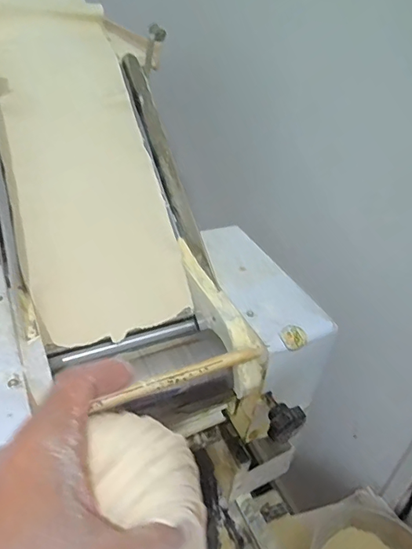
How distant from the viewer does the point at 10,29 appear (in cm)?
82.9

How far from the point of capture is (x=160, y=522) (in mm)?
207

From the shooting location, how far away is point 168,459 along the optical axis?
0.225m

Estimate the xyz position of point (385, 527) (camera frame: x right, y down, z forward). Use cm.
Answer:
(35.9, 50.0, 95.5)

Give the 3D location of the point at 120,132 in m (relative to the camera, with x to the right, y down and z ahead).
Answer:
(-0.178, -0.296, 0.879)

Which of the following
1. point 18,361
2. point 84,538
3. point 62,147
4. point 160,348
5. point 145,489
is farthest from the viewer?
point 62,147

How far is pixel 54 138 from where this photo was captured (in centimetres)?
83.1

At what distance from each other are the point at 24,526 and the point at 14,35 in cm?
93.5

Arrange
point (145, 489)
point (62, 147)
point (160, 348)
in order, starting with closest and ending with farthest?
point (145, 489)
point (160, 348)
point (62, 147)

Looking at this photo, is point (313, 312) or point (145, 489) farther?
point (313, 312)

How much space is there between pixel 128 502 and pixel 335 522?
928 mm

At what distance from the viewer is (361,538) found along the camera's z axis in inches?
37.78

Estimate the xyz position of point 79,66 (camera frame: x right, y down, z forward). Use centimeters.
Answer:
(-27.1, -44.6, 89.1)

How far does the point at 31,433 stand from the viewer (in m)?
0.188

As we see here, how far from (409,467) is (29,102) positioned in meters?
1.036

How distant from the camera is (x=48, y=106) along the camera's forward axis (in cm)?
84.4

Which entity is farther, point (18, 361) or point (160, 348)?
point (160, 348)

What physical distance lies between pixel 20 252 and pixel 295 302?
18.37 inches

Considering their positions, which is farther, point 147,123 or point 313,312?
point 147,123

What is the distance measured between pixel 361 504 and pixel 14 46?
1.187m

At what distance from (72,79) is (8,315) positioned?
52.0 centimetres

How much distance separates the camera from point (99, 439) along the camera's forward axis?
0.218 meters

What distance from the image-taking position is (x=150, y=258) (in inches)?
32.64
